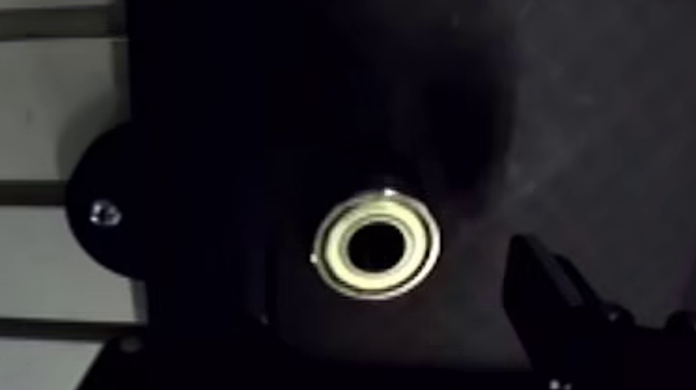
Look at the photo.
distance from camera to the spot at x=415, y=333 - 223 millimeters
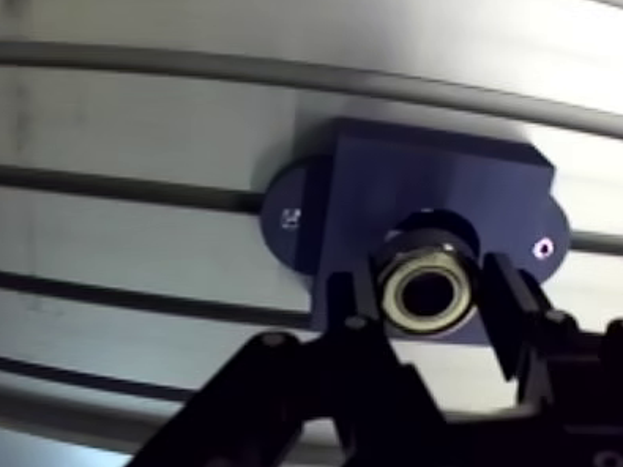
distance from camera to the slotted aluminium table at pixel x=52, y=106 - 208 millimeters
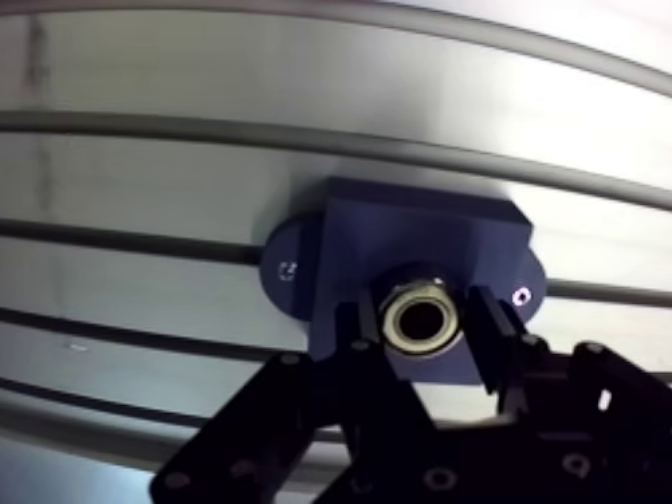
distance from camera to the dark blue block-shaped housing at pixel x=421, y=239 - 178 millimeters
